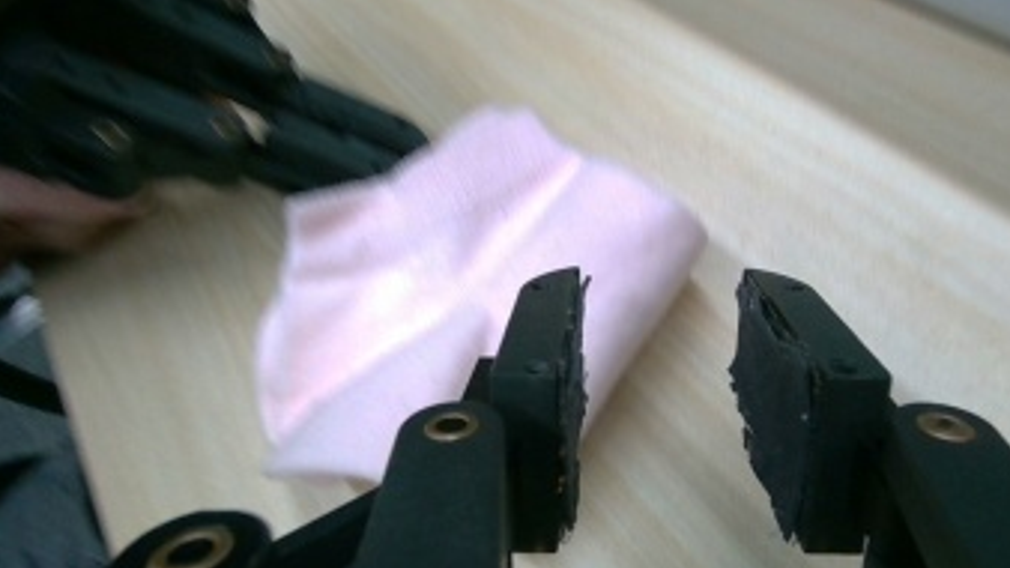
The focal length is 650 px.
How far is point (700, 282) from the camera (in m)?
0.160
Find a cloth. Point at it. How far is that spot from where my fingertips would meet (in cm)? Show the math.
Where the fingertips would meet: at (656, 321), depth ≈ 11.2 cm
Cloth: at (419, 243), depth ≈ 15.8 cm
Forward = object depth − fingertip depth = 15.8 − 11.2 = 4.6 cm
Right of the fingertips ≈ -5.4 cm
Down from the fingertips ≈ -1.6 cm
Total distance = √(forward² + right² + down²) = √(4.6² + (-5.4)² + (-1.6)²) = 7.3 cm
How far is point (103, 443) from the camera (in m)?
0.179
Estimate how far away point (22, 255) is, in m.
0.216
